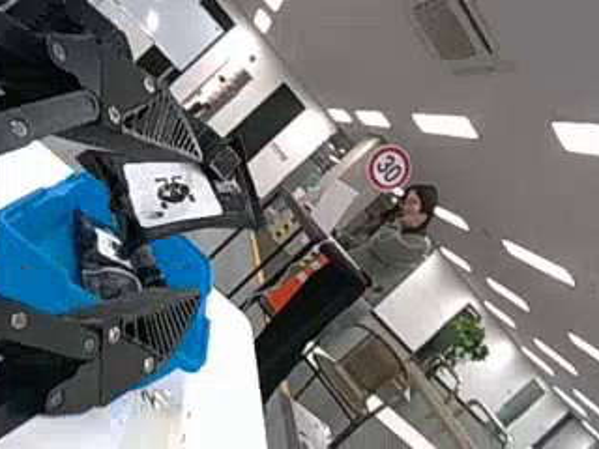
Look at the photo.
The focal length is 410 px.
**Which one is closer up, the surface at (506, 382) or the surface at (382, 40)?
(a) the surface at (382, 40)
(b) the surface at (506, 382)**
(a) the surface at (382, 40)

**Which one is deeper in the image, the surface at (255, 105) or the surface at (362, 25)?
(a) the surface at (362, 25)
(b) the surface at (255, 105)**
(b) the surface at (255, 105)

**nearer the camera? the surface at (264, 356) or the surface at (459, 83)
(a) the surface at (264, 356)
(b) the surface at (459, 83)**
(a) the surface at (264, 356)

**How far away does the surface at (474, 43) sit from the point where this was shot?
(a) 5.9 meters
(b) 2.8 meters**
(b) 2.8 meters

